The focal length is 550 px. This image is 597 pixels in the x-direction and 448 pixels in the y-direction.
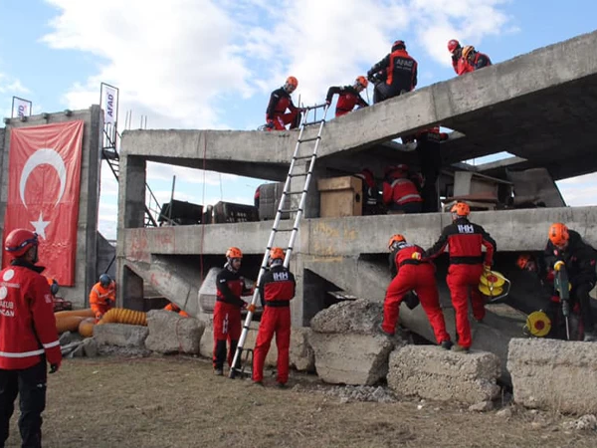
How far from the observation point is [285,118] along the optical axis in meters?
13.0

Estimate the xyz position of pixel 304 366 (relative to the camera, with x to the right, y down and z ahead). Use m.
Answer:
(0.10, 2.23, 8.65)

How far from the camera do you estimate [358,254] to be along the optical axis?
362 inches

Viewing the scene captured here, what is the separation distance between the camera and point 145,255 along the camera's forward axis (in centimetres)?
1308

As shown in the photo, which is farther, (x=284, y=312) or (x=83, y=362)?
(x=83, y=362)

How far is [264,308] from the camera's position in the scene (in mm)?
7976

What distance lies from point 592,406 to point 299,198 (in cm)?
618

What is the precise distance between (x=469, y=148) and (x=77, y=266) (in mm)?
11983

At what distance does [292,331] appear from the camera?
353 inches

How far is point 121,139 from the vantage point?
13902 mm

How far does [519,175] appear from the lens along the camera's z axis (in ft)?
31.1

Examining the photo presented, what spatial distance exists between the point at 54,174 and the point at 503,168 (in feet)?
43.3

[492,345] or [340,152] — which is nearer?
[492,345]

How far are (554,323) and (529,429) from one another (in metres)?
2.39

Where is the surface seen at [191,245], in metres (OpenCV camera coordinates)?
(-2.28, 0.46, 11.99)

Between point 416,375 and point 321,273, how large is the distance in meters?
3.04

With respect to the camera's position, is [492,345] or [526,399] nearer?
[526,399]

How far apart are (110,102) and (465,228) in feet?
49.9

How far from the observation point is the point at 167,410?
21.7 ft

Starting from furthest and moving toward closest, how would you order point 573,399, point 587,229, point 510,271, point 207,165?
point 207,165 → point 510,271 → point 587,229 → point 573,399

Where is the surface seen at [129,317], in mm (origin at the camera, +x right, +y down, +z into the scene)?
(-3561, 1970, 11922)

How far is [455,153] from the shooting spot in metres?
12.1

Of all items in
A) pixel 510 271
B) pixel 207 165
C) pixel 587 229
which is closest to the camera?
pixel 587 229
